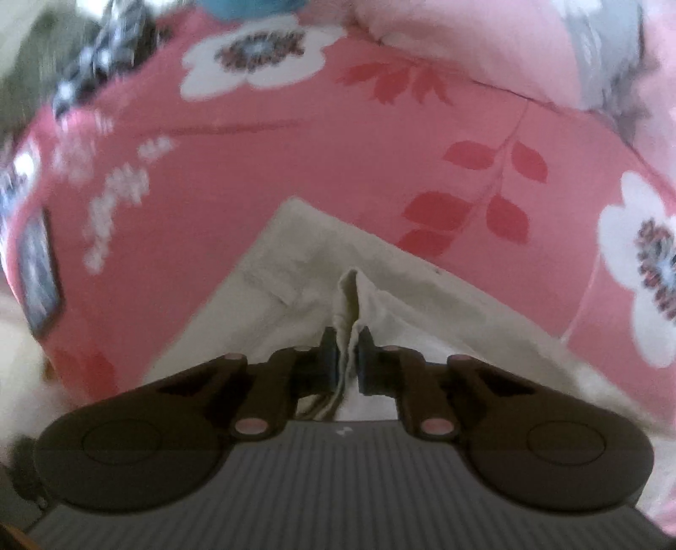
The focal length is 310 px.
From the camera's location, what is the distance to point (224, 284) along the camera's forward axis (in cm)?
20.3

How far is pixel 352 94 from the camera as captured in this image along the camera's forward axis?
32.1 centimetres

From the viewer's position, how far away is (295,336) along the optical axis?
18.7cm

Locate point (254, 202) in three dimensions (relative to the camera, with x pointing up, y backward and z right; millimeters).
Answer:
(51, -261, -76)

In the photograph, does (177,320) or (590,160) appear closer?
(177,320)

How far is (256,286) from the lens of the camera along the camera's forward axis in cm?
20.1

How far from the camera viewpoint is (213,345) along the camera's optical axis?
0.185 m

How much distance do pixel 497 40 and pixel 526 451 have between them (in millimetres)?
376

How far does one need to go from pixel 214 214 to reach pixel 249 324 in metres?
0.115

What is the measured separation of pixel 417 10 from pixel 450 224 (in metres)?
0.251

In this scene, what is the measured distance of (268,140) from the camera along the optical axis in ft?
0.958

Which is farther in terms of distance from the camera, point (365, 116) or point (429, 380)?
point (365, 116)

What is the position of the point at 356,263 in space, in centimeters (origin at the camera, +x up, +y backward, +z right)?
(-0.1, -20.5, 0.8)

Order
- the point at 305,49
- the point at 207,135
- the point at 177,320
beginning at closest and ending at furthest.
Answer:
the point at 177,320 < the point at 207,135 < the point at 305,49

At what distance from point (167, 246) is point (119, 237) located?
6.1cm

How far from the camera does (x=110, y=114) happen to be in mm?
326

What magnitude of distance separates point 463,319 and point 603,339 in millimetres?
160

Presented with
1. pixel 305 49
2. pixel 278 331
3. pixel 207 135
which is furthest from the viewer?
pixel 305 49

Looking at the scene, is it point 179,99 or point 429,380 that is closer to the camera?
point 429,380

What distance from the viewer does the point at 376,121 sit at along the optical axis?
0.995 ft

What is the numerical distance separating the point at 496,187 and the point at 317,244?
185mm

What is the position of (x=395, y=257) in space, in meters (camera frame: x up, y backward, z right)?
(0.003, -0.209, 0.034)

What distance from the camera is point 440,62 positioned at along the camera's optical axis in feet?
1.042
